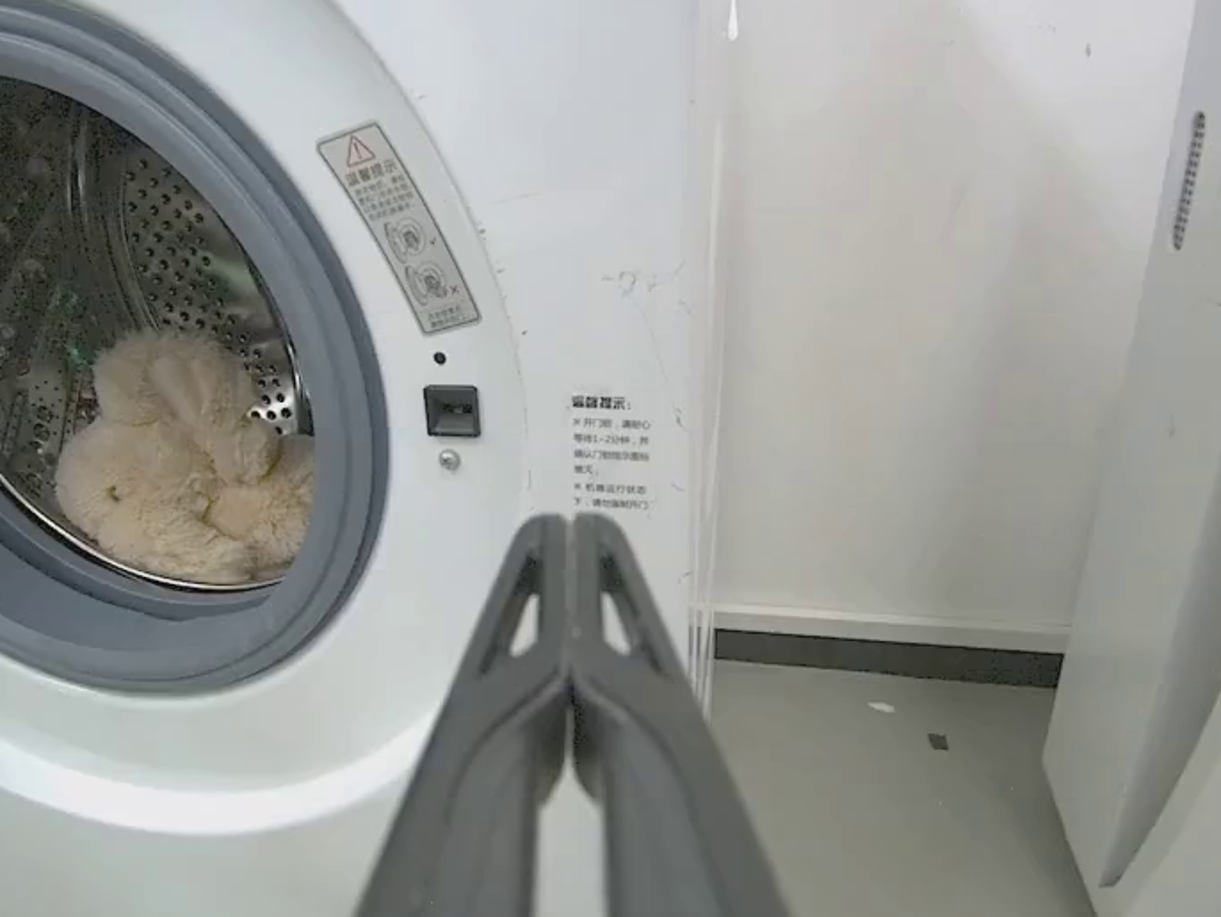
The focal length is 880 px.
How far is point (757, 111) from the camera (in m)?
0.736
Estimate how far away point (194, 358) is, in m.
0.599
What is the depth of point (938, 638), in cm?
91.3
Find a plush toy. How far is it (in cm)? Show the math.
Location: (180, 478)
Edge pixels: (152, 571), (235, 358)
Apparent span = sqrt((235 - 152)**2 + (571 - 358)**2) = 229 px
True span ~ 15.3 cm
Distance from the camera = focal length * true span / apparent span = 880 * 15.3 / 229 = 58.8 cm
